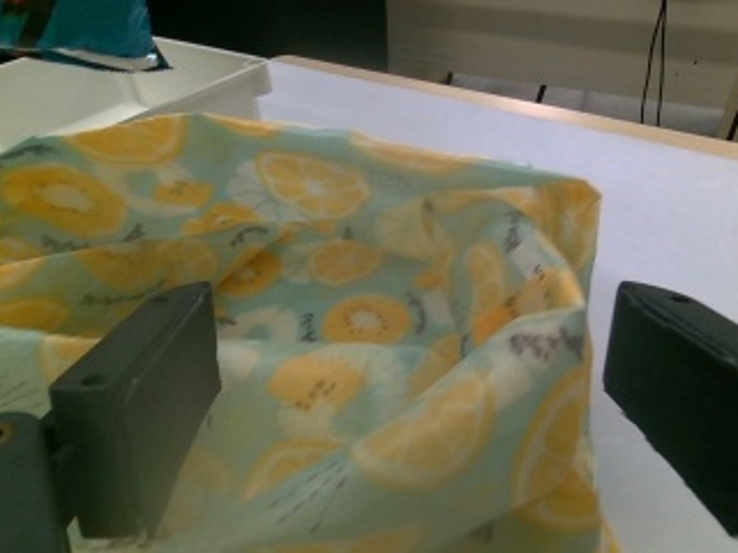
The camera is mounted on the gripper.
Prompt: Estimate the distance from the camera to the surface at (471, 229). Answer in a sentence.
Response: That's 0.178 m.

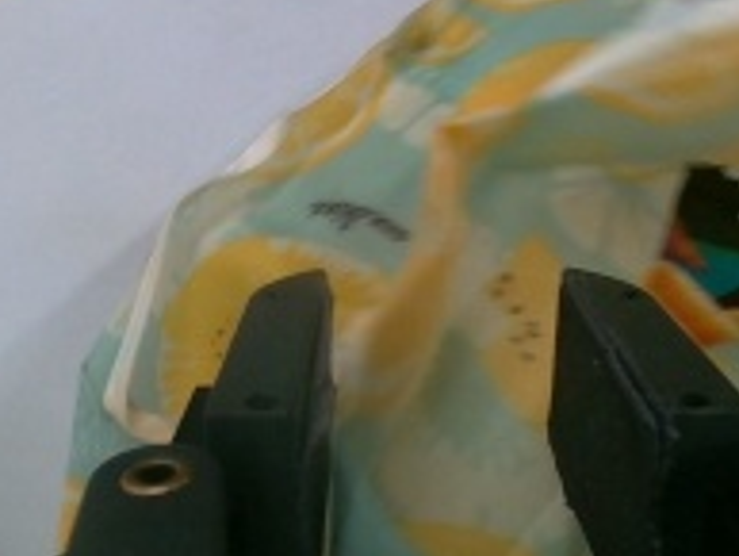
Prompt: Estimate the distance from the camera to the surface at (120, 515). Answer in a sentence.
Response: That's 0.064 m.

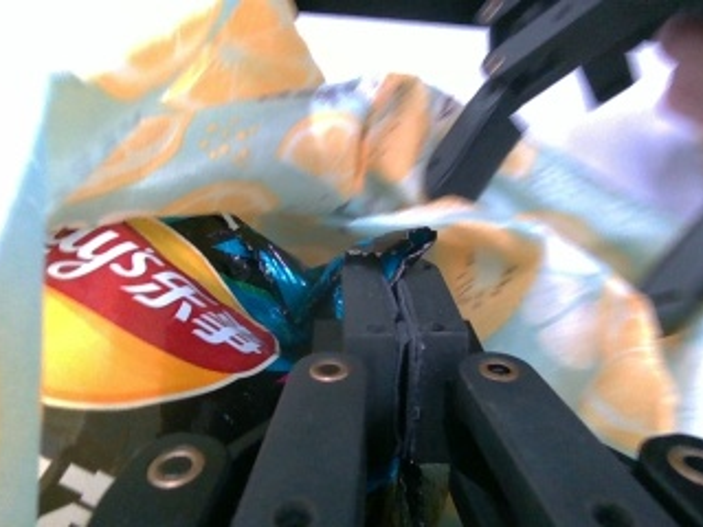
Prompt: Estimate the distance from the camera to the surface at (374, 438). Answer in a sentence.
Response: That's 0.081 m.

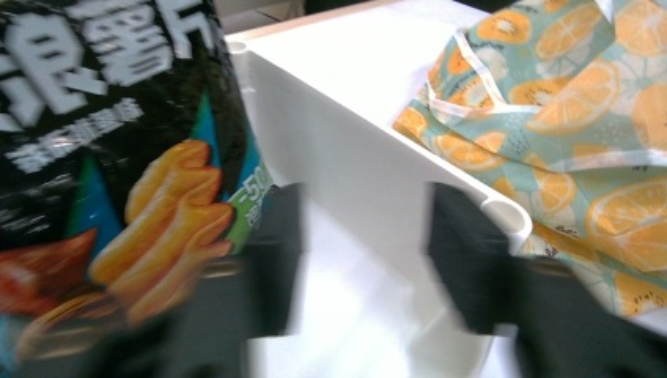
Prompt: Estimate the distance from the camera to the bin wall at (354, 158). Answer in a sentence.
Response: That's 0.179 m.

